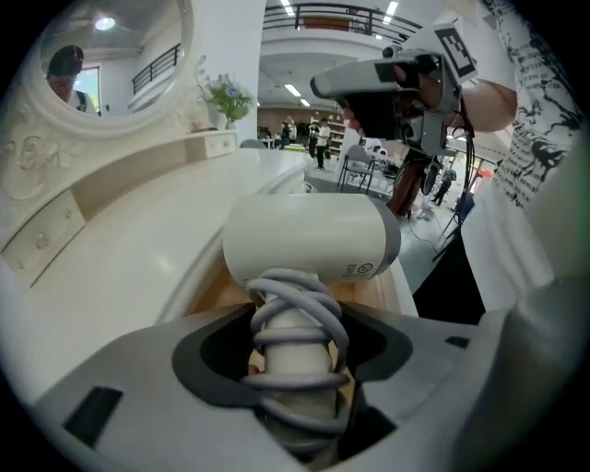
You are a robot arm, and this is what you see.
Q1. I'd like to know the distance between the barrel at x=313, y=241 and point x=235, y=138.
A1. It's about 617 millimetres.

Q2. Guess how far point x=235, y=138 is from the lens.
A2. Looks like 475 millimetres.

Q3. Length of the straight line joining point x=205, y=122 and point x=227, y=243?
A3. Straight line: 634 millimetres.

Q4. In this image, is point x=354, y=269 over 44 millimetres away from the camera?
A4. Yes.

Q5. Check if point x=205, y=122 is closer to camera than point x=334, y=215.
A5. No.

Q6. The barrel at x=313, y=241 and point x=224, y=137: which is further from the camera?
A6. That's point x=224, y=137.

